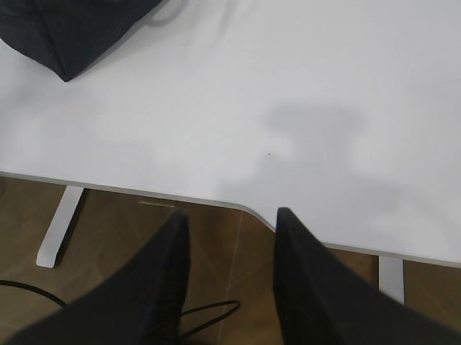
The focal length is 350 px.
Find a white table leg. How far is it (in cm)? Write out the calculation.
Location: (61, 226)
Opposite edges: (50, 222), (66, 229)
Span in the image = √((66 − 50)² + (229 − 222)²) = 17 px
Actual span ≈ 6.2 cm
Depth = focal length × actual span / span in the image = 350 × 6.2 / 17 = 127.6 cm
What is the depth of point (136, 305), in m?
0.069
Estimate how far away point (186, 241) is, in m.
0.111
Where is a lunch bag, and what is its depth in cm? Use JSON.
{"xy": [71, 29], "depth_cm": 40.0}
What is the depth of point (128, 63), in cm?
45.0
